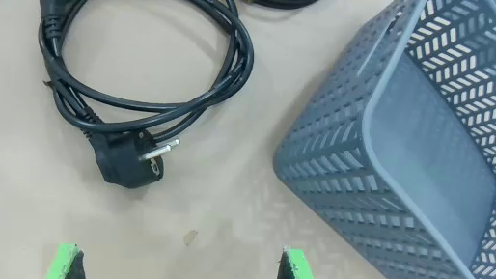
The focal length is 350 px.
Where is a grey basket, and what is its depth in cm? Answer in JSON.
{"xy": [400, 151], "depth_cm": 30.5}
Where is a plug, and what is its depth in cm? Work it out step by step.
Pixel: (128, 159)
Edges: (133, 132), (136, 188)
Apparent size = sqrt((136 - 133)^2 + (188 - 132)^2) = 56 px
Real size: about 3.6 cm
Depth = focal length * real size / apparent size = 350 * 3.6 / 56 = 22.5 cm
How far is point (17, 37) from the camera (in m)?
0.233
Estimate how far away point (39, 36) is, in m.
0.220
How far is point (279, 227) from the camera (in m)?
0.267
